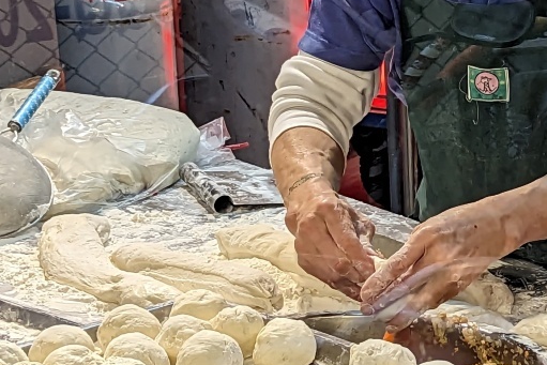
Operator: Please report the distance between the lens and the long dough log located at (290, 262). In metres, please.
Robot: Estimated at 2.372 m.
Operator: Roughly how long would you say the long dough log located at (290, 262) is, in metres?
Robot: close to 0.419 m
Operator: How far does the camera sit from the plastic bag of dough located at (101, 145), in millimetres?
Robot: The camera is 2530 mm from the plastic bag of dough located at (101, 145).
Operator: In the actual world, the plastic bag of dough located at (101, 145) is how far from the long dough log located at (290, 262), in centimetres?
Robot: It comes to 37.8 cm.
